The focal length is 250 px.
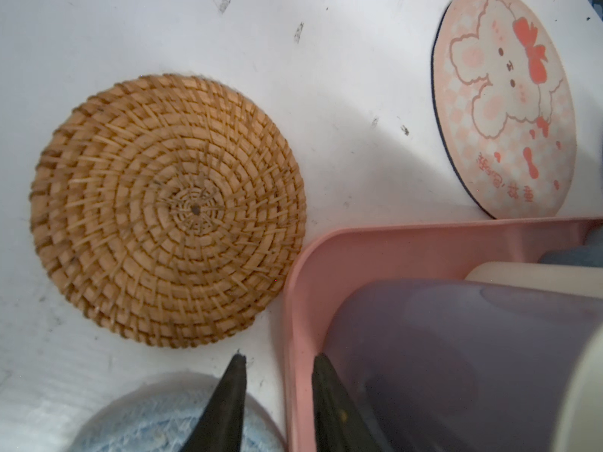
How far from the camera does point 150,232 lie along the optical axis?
10.0cm

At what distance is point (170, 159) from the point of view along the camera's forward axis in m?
0.10

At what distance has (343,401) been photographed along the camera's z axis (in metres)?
0.07

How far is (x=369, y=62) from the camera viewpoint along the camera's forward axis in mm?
157

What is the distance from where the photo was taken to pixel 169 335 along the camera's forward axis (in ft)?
0.33

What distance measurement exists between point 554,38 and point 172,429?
15.85 inches

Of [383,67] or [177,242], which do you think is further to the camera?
[383,67]

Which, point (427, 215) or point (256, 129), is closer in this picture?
point (256, 129)

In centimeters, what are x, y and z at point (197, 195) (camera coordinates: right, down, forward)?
(-4.7, -1.3, 10.9)

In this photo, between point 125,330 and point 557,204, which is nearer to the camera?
point 125,330

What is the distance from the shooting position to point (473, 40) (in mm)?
200

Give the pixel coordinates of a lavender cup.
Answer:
(466,371)

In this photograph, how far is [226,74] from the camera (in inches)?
4.69

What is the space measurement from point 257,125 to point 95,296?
96mm

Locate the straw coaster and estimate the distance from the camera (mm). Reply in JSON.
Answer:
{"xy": [168, 211], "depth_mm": 104}

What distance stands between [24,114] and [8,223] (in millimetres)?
39

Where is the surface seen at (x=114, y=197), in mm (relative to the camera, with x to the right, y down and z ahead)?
(-75, -11, 95)

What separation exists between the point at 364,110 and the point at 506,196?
13.5 centimetres

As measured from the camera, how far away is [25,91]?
0.09 m

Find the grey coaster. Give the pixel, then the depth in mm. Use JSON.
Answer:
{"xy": [160, 422], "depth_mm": 96}
